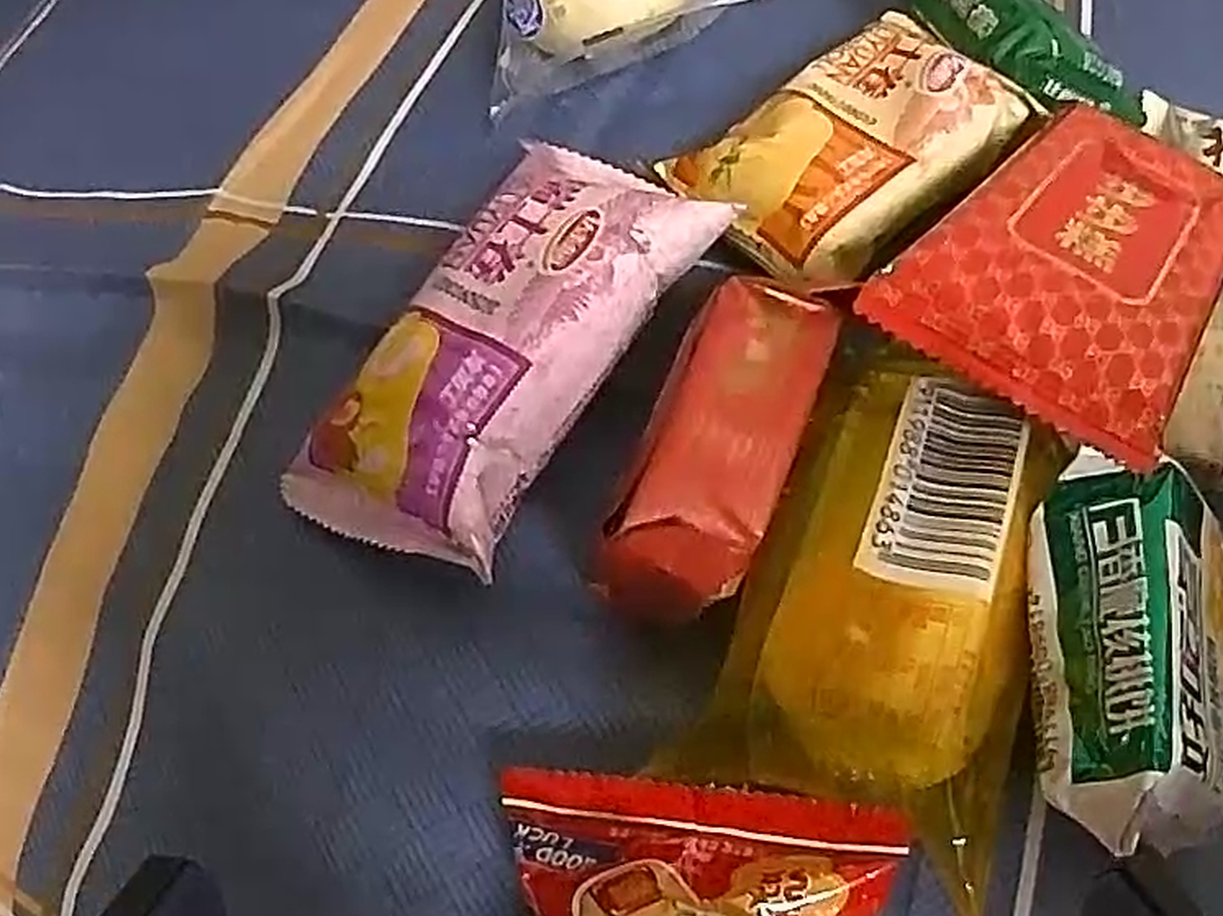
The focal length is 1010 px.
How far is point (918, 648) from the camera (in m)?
0.158
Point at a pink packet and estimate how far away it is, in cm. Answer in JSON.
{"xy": [491, 362], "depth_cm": 19.4}
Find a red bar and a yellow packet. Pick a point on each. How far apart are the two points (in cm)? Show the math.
Red bar: pixel (720, 453), depth ≈ 17.5 cm
Yellow packet: pixel (900, 600), depth ≈ 16.2 cm
Difference in the image plane ≈ 3.8 cm
Depth difference = 17.5 − 16.2 = 1.3 cm
Total distance = √(difference in the image plane² + depth difference²) = √(3.8² + 1.3²) = 4.0 cm
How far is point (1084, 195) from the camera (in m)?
0.189
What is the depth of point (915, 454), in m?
0.176
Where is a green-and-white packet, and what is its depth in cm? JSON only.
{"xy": [1138, 649], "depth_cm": 14.6}
